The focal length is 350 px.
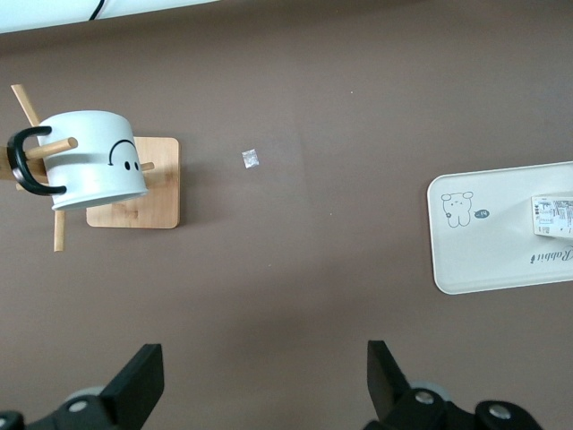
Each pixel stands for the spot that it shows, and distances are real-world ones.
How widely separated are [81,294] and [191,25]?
52.1cm

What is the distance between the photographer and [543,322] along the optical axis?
648mm

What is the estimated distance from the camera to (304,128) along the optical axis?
24.52 inches

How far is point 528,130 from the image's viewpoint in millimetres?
632

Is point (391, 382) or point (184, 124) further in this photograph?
point (184, 124)

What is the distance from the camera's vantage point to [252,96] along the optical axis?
0.62 m

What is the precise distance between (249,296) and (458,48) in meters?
0.59

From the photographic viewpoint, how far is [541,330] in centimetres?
64.9

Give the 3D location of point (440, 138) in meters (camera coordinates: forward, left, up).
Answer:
(0.629, -0.276, 0.147)

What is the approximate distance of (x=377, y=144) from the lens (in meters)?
0.63

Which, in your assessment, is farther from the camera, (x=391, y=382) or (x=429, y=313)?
(x=429, y=313)

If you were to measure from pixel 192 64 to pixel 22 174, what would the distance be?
1.299 feet

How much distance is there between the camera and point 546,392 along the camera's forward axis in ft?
2.14

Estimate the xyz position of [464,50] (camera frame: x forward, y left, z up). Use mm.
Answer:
(623, -317, 305)

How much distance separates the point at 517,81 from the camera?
0.63 m

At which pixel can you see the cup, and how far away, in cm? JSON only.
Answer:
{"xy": [89, 161], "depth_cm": 33.4}

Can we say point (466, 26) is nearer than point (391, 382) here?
No

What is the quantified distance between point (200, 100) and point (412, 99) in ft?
1.25

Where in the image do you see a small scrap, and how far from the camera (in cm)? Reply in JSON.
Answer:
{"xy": [251, 159], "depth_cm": 62.3}
